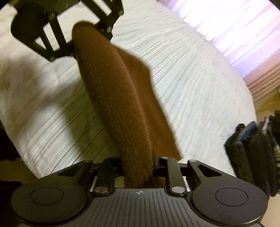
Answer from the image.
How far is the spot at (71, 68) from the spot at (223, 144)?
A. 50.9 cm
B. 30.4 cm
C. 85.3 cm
A
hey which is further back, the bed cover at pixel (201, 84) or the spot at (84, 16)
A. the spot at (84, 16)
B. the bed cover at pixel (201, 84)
B
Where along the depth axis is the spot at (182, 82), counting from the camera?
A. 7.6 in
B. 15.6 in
B
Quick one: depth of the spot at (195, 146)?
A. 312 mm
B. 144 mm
A
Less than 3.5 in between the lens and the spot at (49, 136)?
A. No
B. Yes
A
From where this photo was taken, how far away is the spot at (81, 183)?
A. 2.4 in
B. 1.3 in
A
